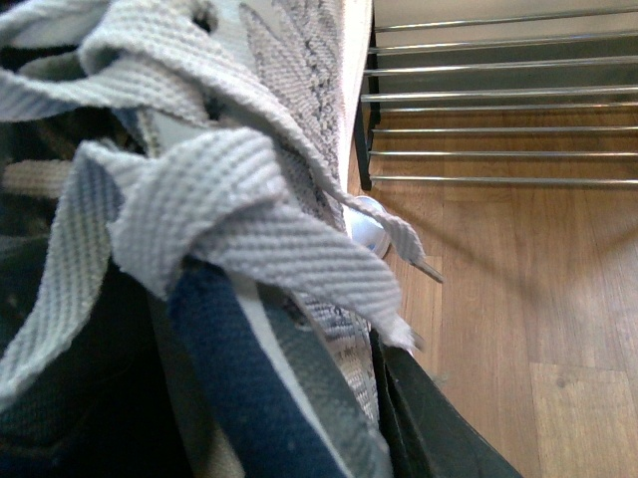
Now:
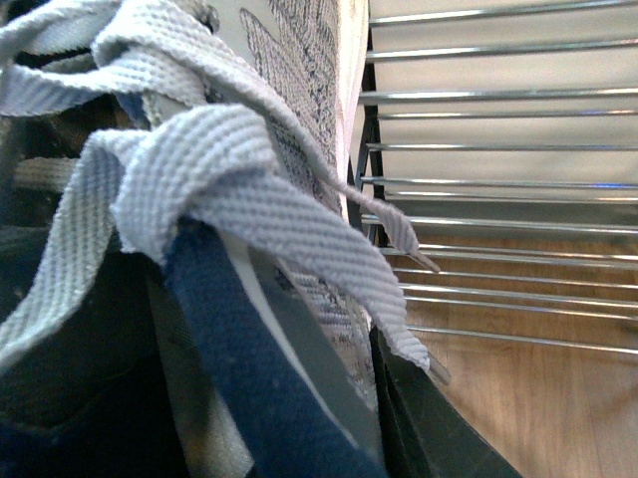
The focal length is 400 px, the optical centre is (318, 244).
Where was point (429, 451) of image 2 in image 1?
on the gripper
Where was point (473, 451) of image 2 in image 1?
on the gripper
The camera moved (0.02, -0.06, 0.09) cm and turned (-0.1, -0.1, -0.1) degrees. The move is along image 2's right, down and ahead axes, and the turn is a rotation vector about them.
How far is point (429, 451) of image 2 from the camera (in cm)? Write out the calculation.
In image 1: it moves with the camera, so can't triangulate
Depth ≈ 6.0 cm
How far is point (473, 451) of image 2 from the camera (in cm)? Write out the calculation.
In image 1: it moves with the camera, so can't triangulate
Depth ≈ 6.1 cm
